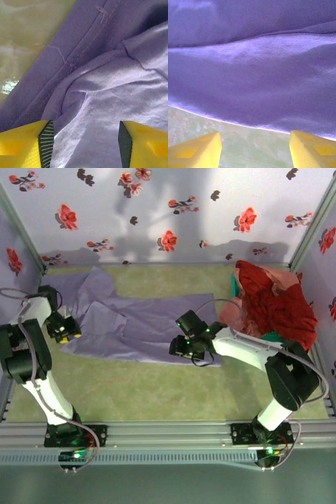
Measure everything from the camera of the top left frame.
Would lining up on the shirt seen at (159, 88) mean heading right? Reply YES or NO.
YES
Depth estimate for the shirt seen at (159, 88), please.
Approximately 4.6 in.
